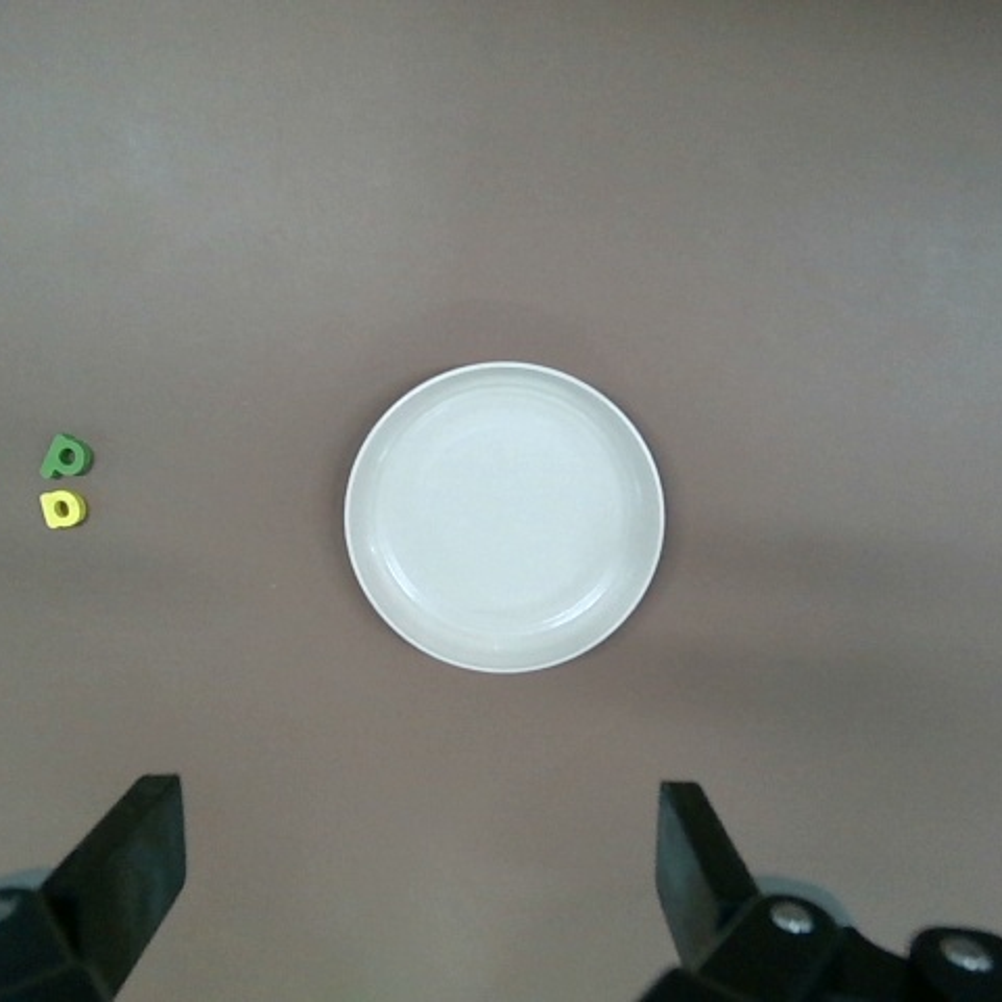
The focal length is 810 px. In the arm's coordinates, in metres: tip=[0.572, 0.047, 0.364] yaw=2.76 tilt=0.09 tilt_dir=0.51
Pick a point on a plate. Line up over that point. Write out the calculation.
Plate: at (506, 512)
Spot straight below the gripper: (489, 494)
Error right in the picture ~ 0.011 m
Error up in the picture ~ -0.012 m
Picture right, in the arm's axes = (cos(yaw), sin(yaw)) = (cos(2.76), sin(2.76)) = (-0.928, 0.372)
Picture up, in the arm's axes = (-sin(yaw), cos(yaw)) = (-0.372, -0.928)
Move = error right * picture right + error up * picture up = 0.011 * (-0.928, 0.372) + (-0.012) * (-0.372, -0.928) = (-0.006, 0.015) m
New position = tip + move = (0.572, 0.047) + (-0.006, 0.015) = (0.566, 0.062) m
Length of the move = sqrt((-0.006)**2 + 0.015**2) = 0.016 m
Lined up before the move (within 0.02 m)? 0.016 < 0.02, so yes
